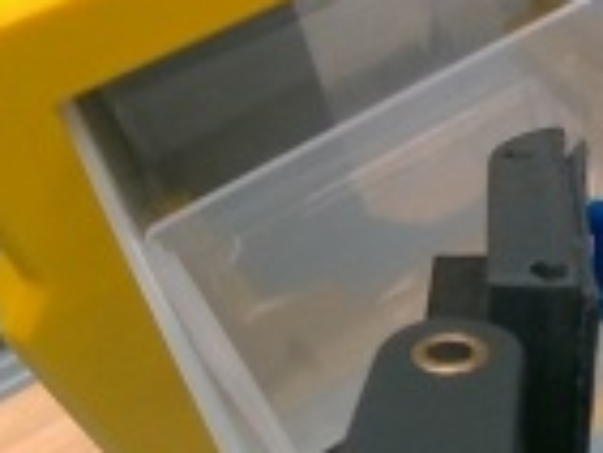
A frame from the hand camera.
Which of pixel (x=96, y=425) and pixel (x=66, y=134) is at the greater distance from the camera? Pixel (x=96, y=425).
Which of pixel (x=100, y=279) and pixel (x=224, y=258) is the camera farther from? Pixel (x=100, y=279).
Distance between pixel (x=96, y=425) and pixel (x=27, y=44) please 7.4 cm.
Checking: how far is pixel (x=476, y=438) from pixel (x=224, y=258)? 7.4 cm.
Which one is deeper in the image, pixel (x=476, y=438) or pixel (x=215, y=250)? Pixel (x=215, y=250).
